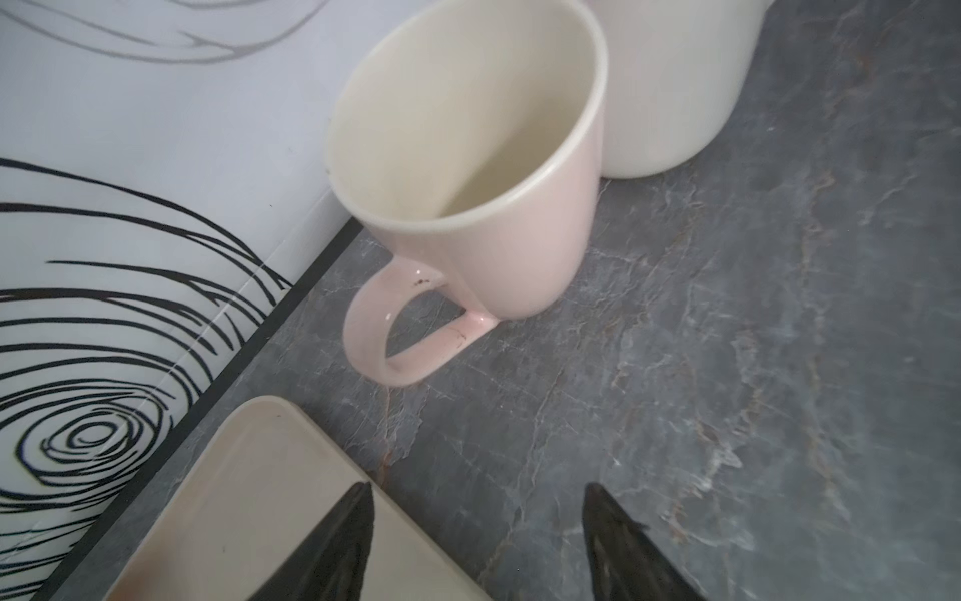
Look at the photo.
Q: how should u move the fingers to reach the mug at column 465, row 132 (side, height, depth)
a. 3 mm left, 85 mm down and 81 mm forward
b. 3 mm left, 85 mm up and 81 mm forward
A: b
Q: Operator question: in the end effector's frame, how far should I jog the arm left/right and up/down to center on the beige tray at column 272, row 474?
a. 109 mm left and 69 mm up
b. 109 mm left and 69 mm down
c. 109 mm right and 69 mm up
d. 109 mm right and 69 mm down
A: b
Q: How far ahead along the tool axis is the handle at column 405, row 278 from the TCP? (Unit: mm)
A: 26 mm.
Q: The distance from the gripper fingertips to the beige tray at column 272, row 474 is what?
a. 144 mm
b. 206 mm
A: a
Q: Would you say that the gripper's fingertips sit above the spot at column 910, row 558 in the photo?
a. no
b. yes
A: b
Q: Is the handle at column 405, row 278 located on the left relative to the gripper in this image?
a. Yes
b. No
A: a
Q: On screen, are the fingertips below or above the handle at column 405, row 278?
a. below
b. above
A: a
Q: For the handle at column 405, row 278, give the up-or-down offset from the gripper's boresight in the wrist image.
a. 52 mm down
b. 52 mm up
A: b
